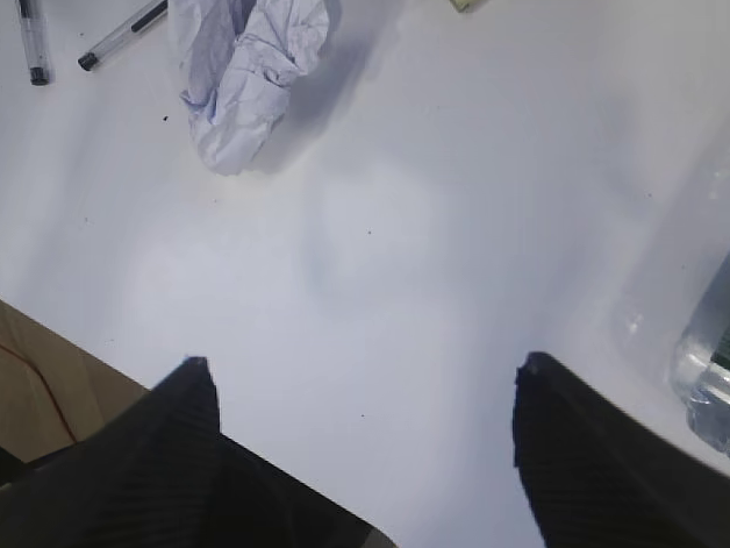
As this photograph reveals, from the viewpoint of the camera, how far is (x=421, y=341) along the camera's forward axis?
0.976ft

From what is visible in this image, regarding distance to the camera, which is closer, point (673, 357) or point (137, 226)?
point (673, 357)

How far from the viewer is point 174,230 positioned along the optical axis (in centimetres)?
32.7

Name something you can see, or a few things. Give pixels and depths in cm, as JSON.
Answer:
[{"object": "waste paper", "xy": [252, 58], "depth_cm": 26.2}]

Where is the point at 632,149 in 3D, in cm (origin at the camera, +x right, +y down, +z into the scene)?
(12.5, -5.8, 26.5)

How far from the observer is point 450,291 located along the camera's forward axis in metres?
0.29

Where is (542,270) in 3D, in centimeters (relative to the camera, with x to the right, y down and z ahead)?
(8.7, -0.2, 28.0)

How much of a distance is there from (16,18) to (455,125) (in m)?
0.27

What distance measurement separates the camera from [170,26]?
25.5cm

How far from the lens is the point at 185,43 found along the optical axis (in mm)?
255

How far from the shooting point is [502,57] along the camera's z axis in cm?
27.6

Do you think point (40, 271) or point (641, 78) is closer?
point (641, 78)

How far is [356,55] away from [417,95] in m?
0.04

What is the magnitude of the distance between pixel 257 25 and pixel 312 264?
4.79 inches

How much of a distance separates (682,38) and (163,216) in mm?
280

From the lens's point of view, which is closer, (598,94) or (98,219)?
(598,94)

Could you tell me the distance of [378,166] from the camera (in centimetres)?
29.5

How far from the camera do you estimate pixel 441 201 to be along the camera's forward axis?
0.29 metres
